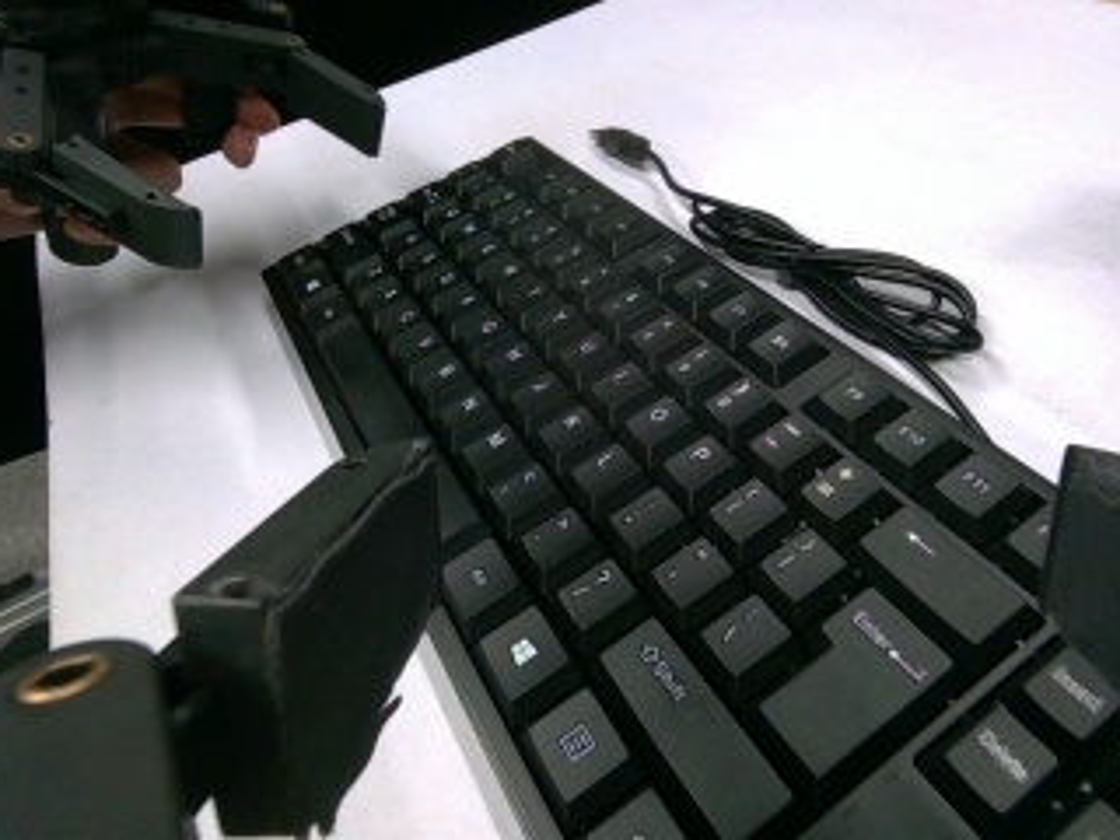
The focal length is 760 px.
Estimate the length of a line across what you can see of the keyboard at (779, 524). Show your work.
True size: about 13.0 cm
Opposite edges: (451, 681), (972, 432)
Size in the image = sqrt((972 - 451)^2 + (681 - 432)^2) = 577 px
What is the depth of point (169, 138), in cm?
30.8
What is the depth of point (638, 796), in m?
0.137
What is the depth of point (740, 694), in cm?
14.7
